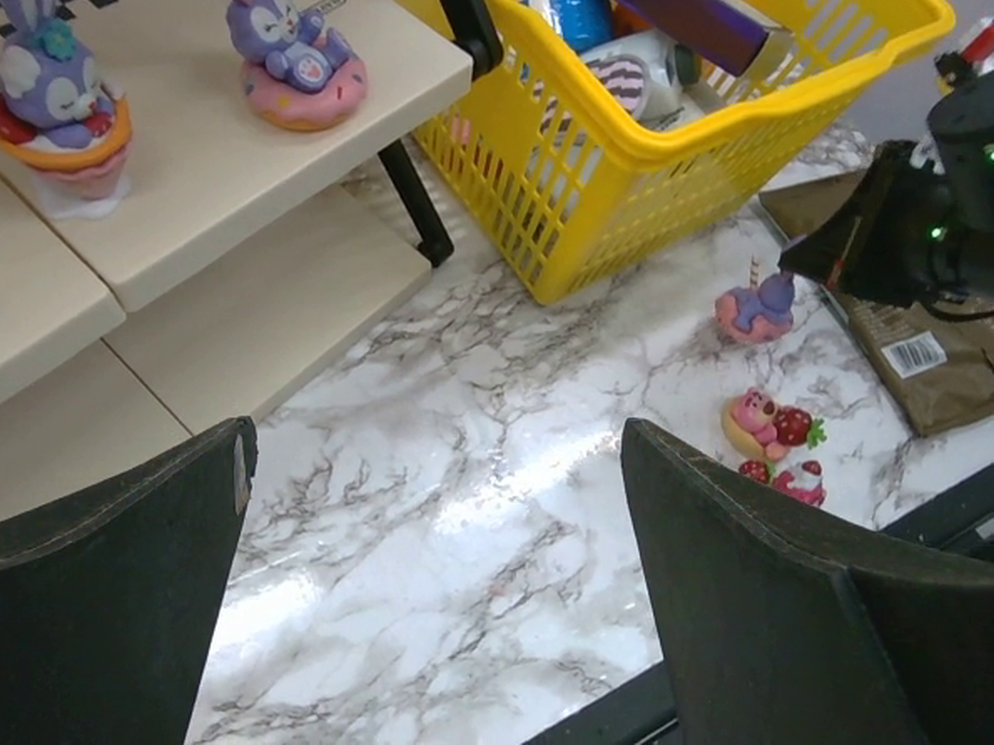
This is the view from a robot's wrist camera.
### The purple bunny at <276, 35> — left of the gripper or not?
yep

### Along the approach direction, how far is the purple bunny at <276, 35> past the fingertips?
22.5 centimetres from the fingertips.

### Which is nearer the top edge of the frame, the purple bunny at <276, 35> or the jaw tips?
The purple bunny at <276, 35> is nearer the top of the frame than the jaw tips.

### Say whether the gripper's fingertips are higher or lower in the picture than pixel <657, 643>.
In the picture, the gripper's fingertips appear higher than pixel <657, 643>.

